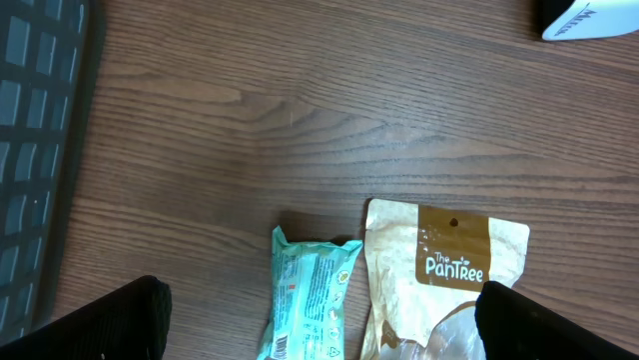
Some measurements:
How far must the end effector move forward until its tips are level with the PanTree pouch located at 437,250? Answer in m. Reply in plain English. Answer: Measured along the approach axis, the fingertips are short of the PanTree pouch located at 437,250 by 0.150m.
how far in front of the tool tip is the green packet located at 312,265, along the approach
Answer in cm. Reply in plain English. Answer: Moving straight along its axis, the tool tip reaches the level of the green packet located at 312,265 after 13.9cm.
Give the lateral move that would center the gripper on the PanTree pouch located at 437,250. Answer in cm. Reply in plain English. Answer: Lining my fingers up with the PanTree pouch located at 437,250 takes a sideways move of 10.0cm right.
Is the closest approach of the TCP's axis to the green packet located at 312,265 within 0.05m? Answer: no
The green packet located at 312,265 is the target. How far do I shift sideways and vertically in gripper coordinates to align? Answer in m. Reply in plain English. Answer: To line the gripper up with the green packet located at 312,265 in its own frame, it should move 0.007m left and 0.108m down.
